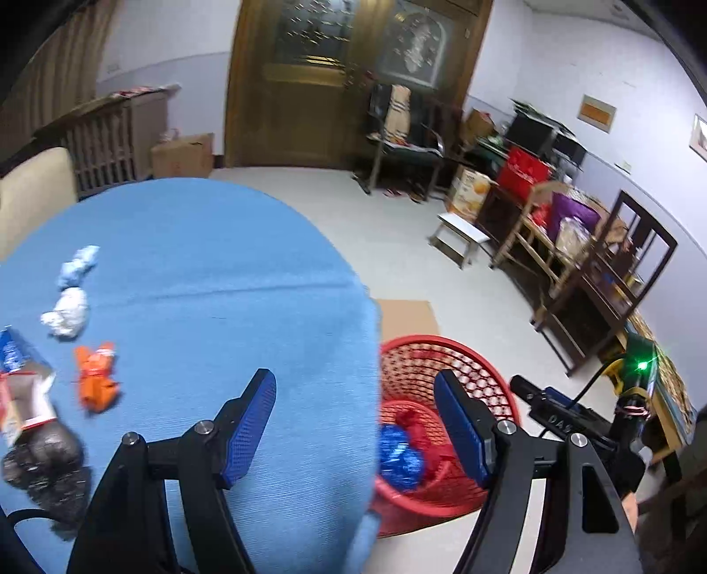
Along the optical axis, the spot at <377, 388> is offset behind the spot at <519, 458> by 7 inches.
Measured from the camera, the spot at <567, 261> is 43 inches away.
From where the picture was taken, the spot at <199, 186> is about 19 inches away.
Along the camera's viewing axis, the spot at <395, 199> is 84 inches out.
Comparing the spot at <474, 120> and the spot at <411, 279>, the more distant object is the spot at <474, 120>.
